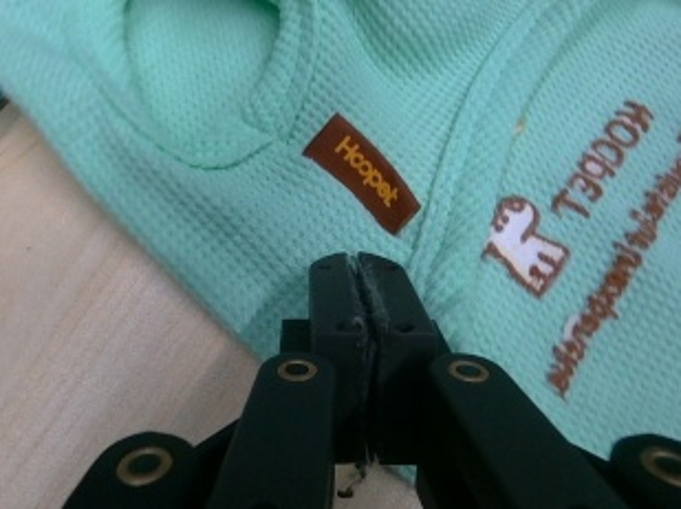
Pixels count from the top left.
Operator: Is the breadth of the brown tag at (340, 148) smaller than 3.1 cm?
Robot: Yep
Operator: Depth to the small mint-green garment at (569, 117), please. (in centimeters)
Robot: Roughly 13.5 cm
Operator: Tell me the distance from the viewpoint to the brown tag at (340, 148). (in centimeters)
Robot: Roughly 12.2 cm
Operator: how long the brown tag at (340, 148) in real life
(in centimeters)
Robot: Roughly 3.2 cm
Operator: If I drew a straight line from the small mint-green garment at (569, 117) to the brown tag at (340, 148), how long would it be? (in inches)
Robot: Roughly 2.7 in
